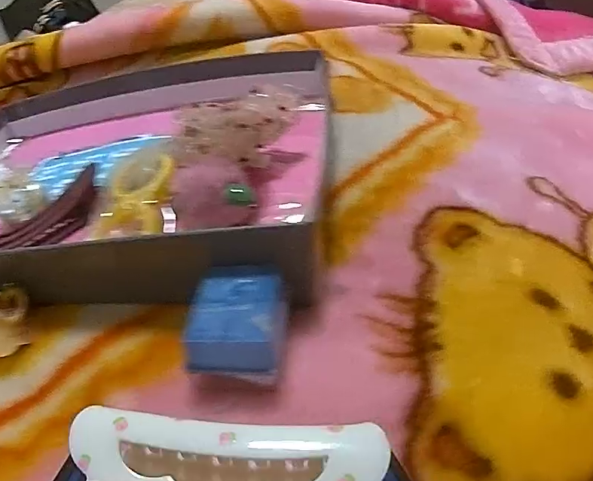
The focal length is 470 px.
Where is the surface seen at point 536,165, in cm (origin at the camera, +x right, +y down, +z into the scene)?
(14.3, -5.1, 24.9)

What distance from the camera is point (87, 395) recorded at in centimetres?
15.7

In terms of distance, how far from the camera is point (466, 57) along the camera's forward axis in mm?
395

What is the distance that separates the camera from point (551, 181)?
0.774ft

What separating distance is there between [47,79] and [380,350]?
53.9cm

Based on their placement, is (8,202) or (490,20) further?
(490,20)

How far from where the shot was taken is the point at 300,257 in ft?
0.559

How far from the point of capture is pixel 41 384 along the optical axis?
0.162m

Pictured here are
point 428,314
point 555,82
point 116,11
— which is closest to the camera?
point 428,314

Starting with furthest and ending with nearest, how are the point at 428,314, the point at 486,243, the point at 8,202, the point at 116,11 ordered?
the point at 116,11, the point at 8,202, the point at 486,243, the point at 428,314

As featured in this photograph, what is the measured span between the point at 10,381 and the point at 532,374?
0.208 m

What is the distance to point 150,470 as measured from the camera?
9.1cm

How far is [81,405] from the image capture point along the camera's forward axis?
0.503 ft

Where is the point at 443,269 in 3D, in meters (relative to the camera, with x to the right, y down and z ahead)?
(0.064, 0.011, 0.193)

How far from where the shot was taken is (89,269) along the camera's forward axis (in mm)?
178

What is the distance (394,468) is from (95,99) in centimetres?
37.9

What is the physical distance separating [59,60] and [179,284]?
43.8cm

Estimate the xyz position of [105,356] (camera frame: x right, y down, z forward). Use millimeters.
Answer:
(-77, 45, 171)

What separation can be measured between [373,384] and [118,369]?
9.7cm

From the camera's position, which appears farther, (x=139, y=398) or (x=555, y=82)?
(x=555, y=82)

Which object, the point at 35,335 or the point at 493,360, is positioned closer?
the point at 493,360

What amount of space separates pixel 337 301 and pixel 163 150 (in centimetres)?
13.1

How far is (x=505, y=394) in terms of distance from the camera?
0.140 meters
